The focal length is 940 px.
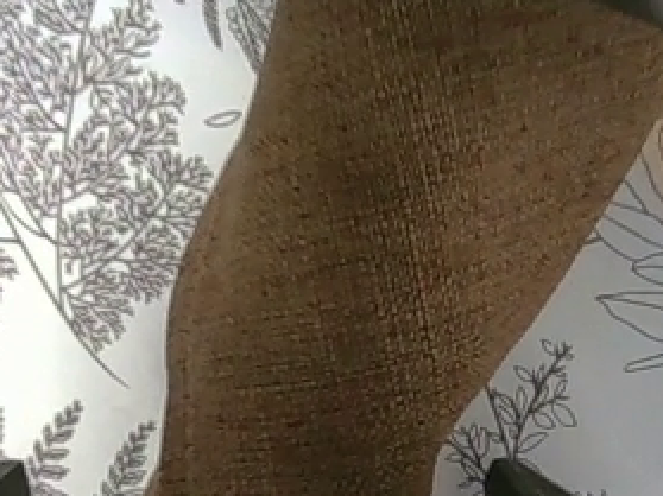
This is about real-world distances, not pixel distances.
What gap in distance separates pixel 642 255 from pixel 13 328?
5.02 inches

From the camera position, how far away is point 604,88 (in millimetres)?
133

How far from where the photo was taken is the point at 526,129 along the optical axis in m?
0.130

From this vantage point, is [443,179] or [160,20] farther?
[160,20]

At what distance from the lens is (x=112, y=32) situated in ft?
0.622

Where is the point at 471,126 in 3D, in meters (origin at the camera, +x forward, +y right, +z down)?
(0.128, 0.018, -0.016)

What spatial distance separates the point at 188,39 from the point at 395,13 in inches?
2.70

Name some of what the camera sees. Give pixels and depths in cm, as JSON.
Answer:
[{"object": "roll", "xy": [333, 352], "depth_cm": 13.3}]

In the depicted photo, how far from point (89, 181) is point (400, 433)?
91 mm

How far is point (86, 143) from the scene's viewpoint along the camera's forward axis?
7.54 inches

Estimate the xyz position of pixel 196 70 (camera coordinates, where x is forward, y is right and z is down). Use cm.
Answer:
(18.4, -2.6, -3.4)

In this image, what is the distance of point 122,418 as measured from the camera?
7.43 inches

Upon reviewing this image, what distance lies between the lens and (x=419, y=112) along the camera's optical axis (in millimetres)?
127

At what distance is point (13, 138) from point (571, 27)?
12.1 centimetres

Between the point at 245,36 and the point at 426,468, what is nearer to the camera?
the point at 426,468

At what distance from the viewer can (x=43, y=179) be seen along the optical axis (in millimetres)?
195

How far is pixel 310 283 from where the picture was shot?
0.437 ft

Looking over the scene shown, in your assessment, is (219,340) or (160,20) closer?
(219,340)
